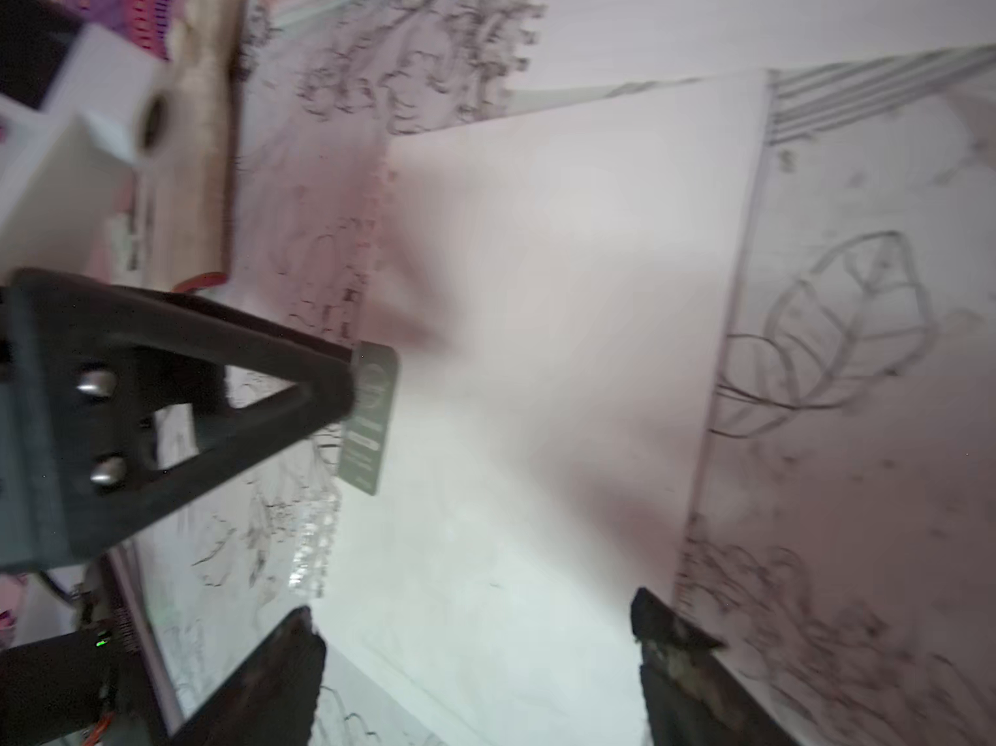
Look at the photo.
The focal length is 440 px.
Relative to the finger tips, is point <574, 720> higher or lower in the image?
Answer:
Lower
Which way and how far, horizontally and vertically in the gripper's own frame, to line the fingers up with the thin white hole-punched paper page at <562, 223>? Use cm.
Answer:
Right by 3 centimetres and up by 7 centimetres
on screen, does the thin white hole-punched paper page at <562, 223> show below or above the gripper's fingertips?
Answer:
Above
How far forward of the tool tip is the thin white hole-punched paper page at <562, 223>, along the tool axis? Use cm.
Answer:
10 centimetres
